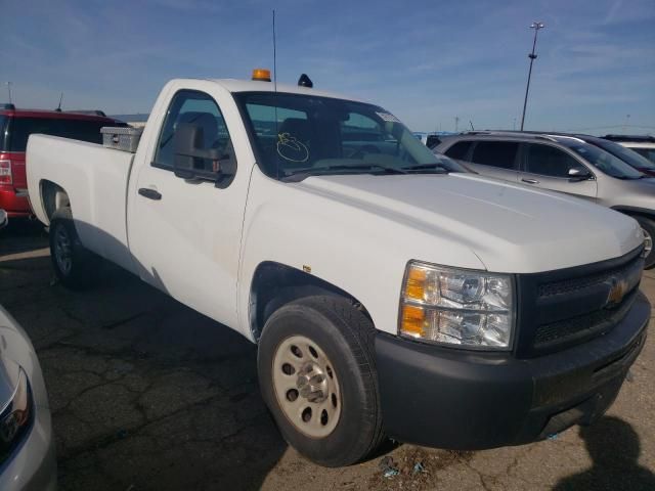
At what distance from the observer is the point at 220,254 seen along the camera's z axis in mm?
2973

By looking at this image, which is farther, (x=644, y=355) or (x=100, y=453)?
(x=644, y=355)

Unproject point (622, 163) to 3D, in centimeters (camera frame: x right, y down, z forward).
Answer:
(453, -126, 767)

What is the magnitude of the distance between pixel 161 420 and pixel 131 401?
0.31 metres

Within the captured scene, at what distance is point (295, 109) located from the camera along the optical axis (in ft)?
11.2

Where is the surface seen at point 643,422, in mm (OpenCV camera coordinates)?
(1914, 1077, 3033)

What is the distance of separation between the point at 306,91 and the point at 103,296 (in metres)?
2.82

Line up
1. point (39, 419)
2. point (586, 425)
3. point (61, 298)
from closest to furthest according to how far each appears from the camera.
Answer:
point (39, 419) < point (586, 425) < point (61, 298)

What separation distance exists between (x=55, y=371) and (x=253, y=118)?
216 cm

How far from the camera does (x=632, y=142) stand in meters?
10.6

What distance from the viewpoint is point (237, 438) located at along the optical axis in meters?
2.74

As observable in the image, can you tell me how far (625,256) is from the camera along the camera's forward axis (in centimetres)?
244

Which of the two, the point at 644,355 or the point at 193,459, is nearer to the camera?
the point at 193,459

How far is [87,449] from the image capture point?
259 cm

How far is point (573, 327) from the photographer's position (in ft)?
7.23

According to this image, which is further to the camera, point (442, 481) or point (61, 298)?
point (61, 298)

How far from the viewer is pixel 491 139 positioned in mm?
8195

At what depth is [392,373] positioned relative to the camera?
2.04 meters

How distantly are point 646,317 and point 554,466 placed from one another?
922mm

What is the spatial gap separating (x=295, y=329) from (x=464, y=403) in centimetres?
88

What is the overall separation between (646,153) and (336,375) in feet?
35.4

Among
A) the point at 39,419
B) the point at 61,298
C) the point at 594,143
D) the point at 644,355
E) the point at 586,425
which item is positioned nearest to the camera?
the point at 39,419

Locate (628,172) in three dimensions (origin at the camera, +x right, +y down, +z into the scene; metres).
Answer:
(4.50, -1.09, 7.47)
